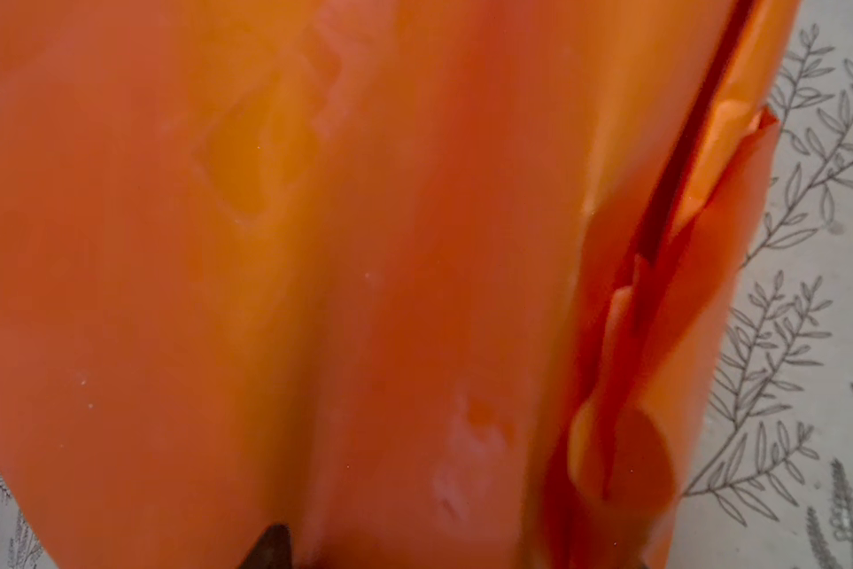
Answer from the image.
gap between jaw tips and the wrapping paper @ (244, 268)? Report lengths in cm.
5.9 centimetres
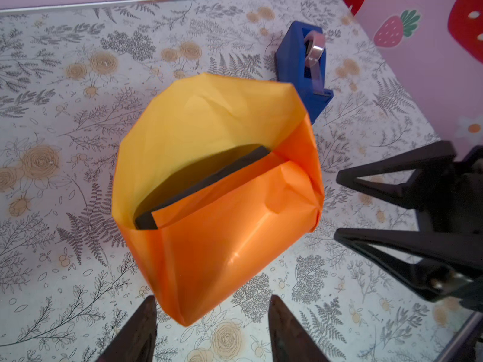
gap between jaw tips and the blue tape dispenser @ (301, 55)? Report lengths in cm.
36.4 centimetres
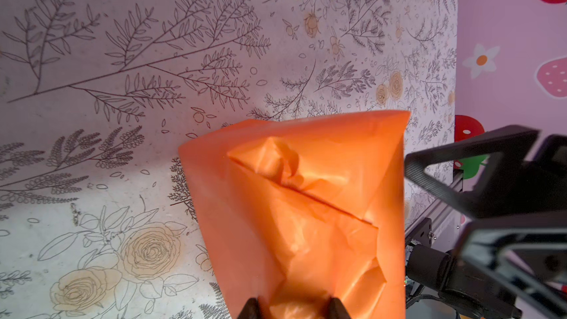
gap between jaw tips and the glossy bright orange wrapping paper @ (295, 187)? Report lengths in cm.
5.2 centimetres
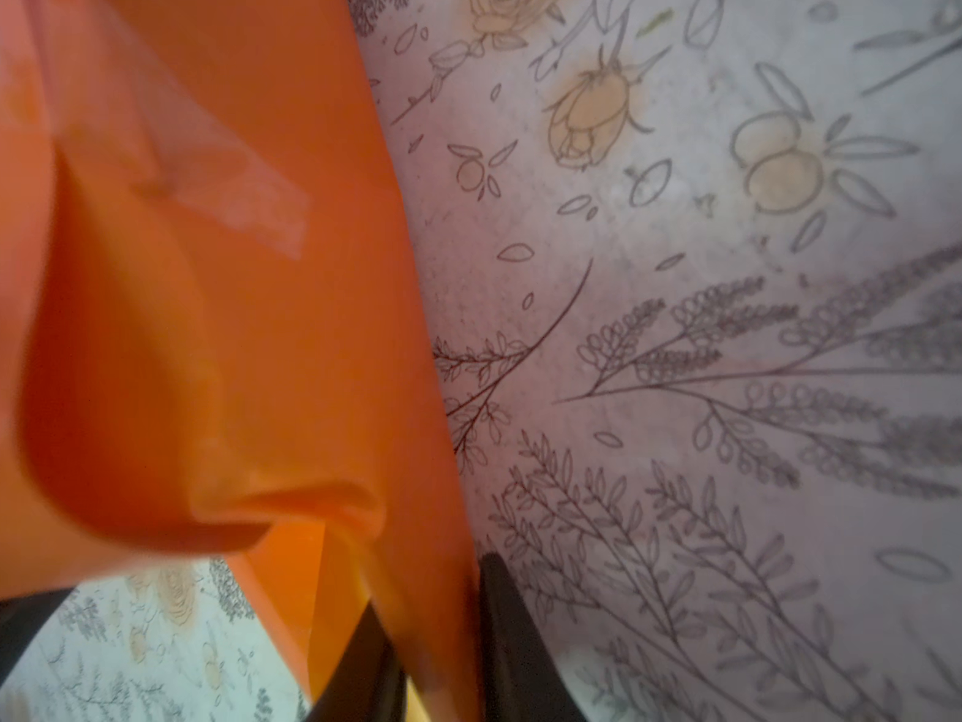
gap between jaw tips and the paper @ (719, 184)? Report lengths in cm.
9.7 centimetres
